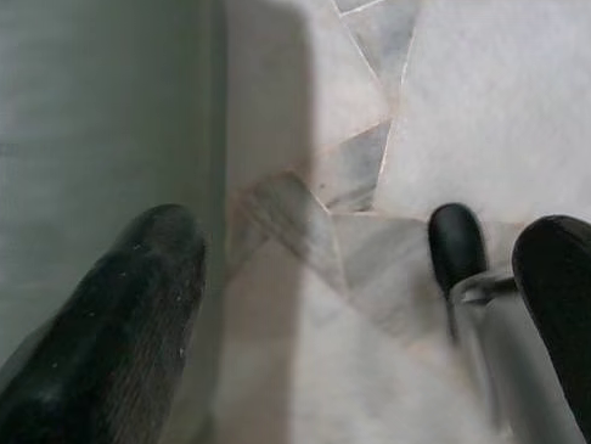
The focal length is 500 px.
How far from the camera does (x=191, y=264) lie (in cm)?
9.2

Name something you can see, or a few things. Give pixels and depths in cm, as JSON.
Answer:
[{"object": "marble floor", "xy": [489, 68], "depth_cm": 61.3}]

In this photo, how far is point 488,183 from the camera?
2.060 ft

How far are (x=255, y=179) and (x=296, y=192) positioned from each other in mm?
59

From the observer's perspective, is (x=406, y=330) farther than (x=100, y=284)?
Yes

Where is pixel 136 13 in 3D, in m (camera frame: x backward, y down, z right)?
(-0.315, -0.130, -0.099)

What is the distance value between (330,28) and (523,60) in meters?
0.252

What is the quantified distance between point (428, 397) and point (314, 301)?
203 mm

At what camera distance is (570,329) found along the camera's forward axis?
0.269 feet

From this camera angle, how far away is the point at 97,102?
0.303m

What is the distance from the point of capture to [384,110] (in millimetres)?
645

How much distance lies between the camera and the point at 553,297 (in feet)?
0.288

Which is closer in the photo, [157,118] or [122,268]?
[122,268]

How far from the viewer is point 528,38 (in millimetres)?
599

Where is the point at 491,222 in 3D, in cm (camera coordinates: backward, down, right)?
(-63.2, 0.0, 25.7)

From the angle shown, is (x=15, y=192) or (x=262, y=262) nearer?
(x=15, y=192)

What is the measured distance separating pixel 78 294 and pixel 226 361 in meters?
0.698

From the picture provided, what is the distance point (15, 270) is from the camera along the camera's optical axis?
0.297 m
